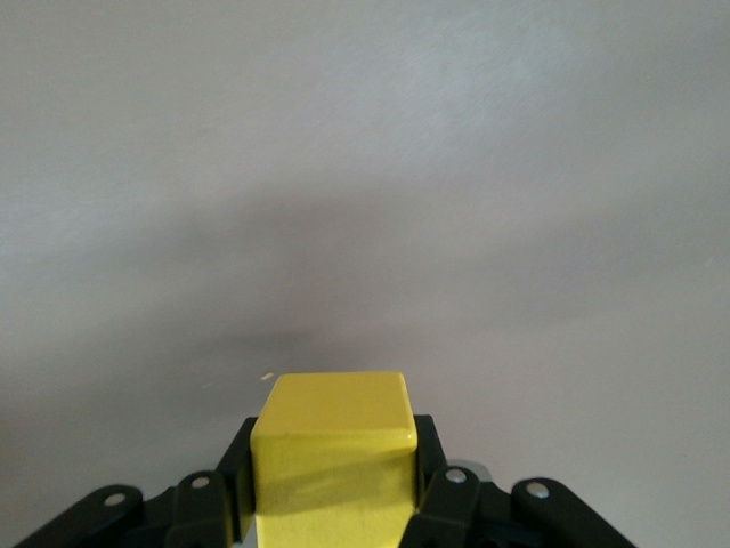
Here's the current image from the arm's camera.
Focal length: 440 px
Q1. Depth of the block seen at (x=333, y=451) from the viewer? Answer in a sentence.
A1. That's 131 mm.

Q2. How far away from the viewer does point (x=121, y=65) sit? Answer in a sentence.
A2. It's 263 mm away.

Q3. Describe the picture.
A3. A black two-fingered gripper holds a yellow block in front of a plain grey surface with soft shadows.

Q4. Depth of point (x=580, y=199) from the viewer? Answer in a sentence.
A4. It's about 288 mm away.

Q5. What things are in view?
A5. A yellow block, two black gripper fingers with metal fasteners, and a plain grey surface with a tiny pale fleck on it.

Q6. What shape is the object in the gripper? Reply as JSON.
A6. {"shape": "rectangular block"}

